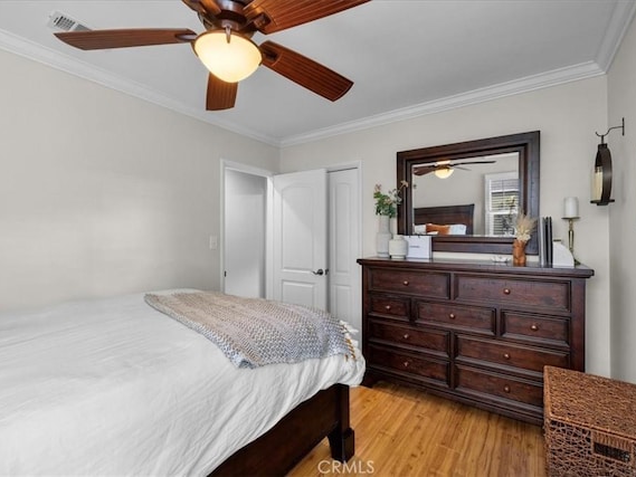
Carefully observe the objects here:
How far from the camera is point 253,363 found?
123 centimetres

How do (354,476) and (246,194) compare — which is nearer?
(354,476)

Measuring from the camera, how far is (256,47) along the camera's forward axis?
131cm

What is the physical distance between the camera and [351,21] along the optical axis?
70.4 inches

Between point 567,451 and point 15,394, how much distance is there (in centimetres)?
190

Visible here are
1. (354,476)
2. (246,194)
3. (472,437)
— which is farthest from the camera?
(246,194)

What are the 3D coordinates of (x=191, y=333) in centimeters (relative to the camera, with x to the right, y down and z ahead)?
(-54, 41, 137)

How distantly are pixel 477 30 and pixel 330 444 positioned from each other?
2.57 metres

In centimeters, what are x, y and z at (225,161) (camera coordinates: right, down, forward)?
(-95, -79, 329)

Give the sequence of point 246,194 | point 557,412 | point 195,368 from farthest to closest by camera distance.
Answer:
point 246,194, point 557,412, point 195,368

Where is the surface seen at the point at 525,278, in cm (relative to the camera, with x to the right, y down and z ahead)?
(136, 26, 208)

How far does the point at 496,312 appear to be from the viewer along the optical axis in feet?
7.15

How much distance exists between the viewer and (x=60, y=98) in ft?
7.11

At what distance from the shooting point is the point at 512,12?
171 cm

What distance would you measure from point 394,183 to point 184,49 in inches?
79.7

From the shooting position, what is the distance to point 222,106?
6.46ft

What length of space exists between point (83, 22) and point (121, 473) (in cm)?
222

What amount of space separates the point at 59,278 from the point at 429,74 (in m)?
2.97

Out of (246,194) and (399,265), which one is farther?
(246,194)

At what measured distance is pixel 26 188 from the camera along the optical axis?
2021 mm

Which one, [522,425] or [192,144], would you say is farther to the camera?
[192,144]

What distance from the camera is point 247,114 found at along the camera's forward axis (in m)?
3.11

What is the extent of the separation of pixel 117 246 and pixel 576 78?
3.58 m
